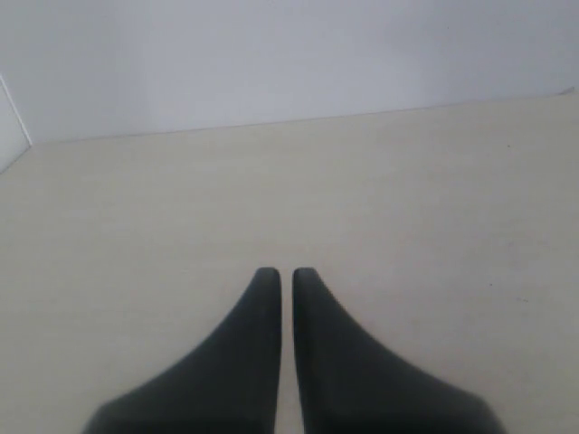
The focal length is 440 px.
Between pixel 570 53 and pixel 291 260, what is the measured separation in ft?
1.56

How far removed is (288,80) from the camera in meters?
0.60

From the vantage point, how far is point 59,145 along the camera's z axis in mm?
656

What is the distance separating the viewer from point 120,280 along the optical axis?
0.40m

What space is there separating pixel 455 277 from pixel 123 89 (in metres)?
0.48

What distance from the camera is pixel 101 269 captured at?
410mm

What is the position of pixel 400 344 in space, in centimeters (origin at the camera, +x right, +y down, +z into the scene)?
(7.8, 10.3, 31.2)

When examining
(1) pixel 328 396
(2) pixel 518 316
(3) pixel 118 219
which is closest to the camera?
(1) pixel 328 396

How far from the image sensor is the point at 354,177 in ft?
1.66

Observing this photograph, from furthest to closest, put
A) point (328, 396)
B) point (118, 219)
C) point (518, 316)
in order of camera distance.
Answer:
point (118, 219), point (518, 316), point (328, 396)

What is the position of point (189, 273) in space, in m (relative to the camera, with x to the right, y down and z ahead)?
(-0.087, 0.068, 0.395)

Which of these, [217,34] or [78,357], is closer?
[78,357]

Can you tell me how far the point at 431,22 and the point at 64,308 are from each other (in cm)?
51.3

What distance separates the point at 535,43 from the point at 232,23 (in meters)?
0.39

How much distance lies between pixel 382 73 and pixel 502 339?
1.280 ft

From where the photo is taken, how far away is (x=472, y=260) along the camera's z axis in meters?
0.38

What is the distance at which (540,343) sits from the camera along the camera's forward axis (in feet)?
1.00

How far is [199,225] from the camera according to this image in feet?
1.49

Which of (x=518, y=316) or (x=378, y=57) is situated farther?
(x=378, y=57)

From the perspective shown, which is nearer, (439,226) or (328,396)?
(328,396)

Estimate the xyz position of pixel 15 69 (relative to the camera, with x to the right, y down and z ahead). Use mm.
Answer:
(-356, -167, 589)

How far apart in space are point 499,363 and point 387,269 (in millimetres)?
109

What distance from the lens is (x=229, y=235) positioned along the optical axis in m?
0.44
